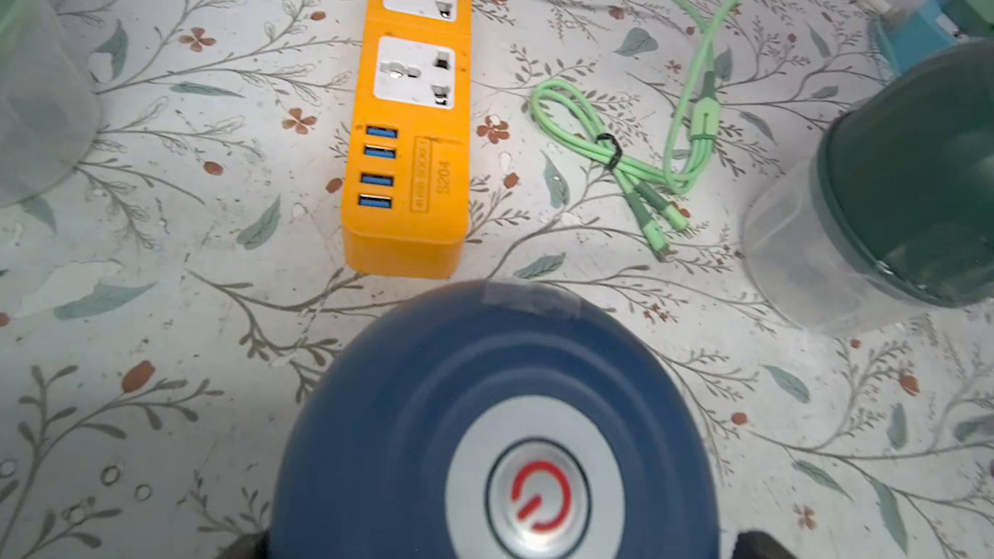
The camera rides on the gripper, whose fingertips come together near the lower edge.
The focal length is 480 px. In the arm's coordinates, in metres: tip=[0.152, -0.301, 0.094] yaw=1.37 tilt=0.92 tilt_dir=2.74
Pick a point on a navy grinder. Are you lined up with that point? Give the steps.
Navy grinder: pixel (493, 490)
Spot straight below the gripper: (516, 556)
Offset right in the image ≈ -0.010 m
Offset up in the image ≈ 0.010 m
Image right, in the arm's axes = (cos(yaw), sin(yaw)) = (cos(1.37), sin(1.37)) = (0.199, 0.980)
Image up, in the arm's axes = (-sin(yaw), cos(yaw)) = (-0.980, 0.199)
Move = offset right × image right + offset up × image up = -0.010 × (0.199, 0.980) + 0.010 × (-0.980, 0.199) = (-0.012, -0.008) m
Target = tip + move = (0.152, -0.301) + (-0.012, -0.008) = (0.140, -0.309) m
Distance to move = √((-0.012)² + (-0.008)²) = 0.014 m
Lined up (within 0.02 m)? 0.014 < 0.02, so yes
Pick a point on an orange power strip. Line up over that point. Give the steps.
Orange power strip: pixel (412, 101)
Spot straight below the gripper: (516, 556)
Offset right in the image ≈ -0.030 m
Offset up in the image ≈ 0.154 m
Image right, in the arm's axes = (cos(yaw), sin(yaw)) = (cos(1.37), sin(1.37)) = (0.199, 0.980)
Image up, in the arm's axes = (-sin(yaw), cos(yaw)) = (-0.980, 0.199)
Move = offset right × image right + offset up × image up = -0.030 × (0.199, 0.980) + 0.154 × (-0.980, 0.199) = (-0.157, 0.001) m
Target = tip + move = (0.152, -0.301) + (-0.157, 0.001) = (-0.005, -0.300) m
Distance to move = √((-0.157)² + 0.001²) = 0.157 m
Lined up before the move (within 0.02 m)? 0.157 ≥ 0.02, so no
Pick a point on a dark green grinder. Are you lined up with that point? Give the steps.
Dark green grinder: pixel (967, 184)
Spot straight below the gripper: (516, 556)
Offset right in the image ≈ 0.158 m
Offset up in the image ≈ 0.103 m
Image right, in the arm's axes = (cos(yaw), sin(yaw)) = (cos(1.37), sin(1.37)) = (0.199, 0.980)
Image up, in the arm's axes = (-sin(yaw), cos(yaw)) = (-0.980, 0.199)
Move = offset right × image right + offset up × image up = 0.158 × (0.199, 0.980) + 0.103 × (-0.980, 0.199) = (-0.069, 0.175) m
Target = tip + move = (0.152, -0.301) + (-0.069, 0.175) = (0.083, -0.126) m
Distance to move = √((-0.069)² + 0.175²) = 0.188 m
Lined up (within 0.02 m)? 0.188 ≥ 0.02, so no
